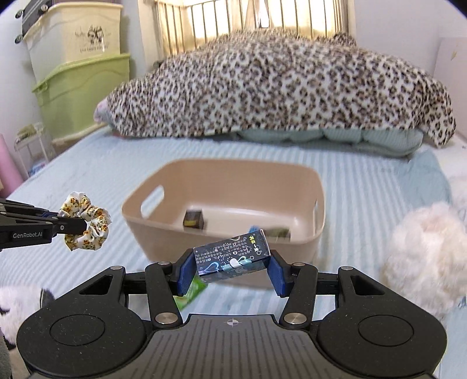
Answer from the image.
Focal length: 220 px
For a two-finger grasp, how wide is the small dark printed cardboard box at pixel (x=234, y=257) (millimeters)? Around 24 millimeters
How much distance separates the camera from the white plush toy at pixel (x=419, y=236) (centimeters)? Around 21.1 centimeters
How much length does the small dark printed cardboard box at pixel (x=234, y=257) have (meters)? Around 0.044 meters
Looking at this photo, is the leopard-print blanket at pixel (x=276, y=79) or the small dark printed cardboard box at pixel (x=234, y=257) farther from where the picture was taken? The leopard-print blanket
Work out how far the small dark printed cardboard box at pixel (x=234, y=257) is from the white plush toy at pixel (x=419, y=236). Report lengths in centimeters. Around 26.3 centimeters
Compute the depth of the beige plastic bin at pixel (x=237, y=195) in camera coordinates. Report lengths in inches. Around 17.6 inches
